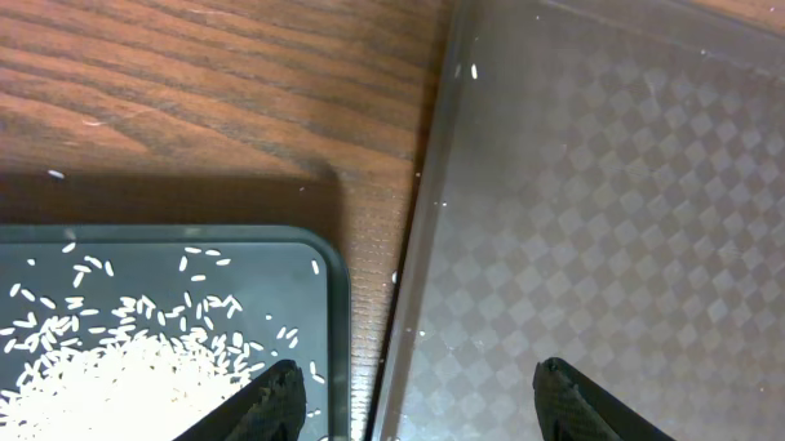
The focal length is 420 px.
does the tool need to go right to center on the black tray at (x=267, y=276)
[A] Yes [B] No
[B]
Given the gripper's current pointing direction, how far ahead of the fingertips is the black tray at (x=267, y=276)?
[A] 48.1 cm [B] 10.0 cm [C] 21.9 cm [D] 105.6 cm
[B]
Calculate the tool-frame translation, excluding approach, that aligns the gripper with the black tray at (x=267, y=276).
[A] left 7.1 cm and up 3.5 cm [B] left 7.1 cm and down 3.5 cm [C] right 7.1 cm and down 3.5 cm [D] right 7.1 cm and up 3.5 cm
[B]
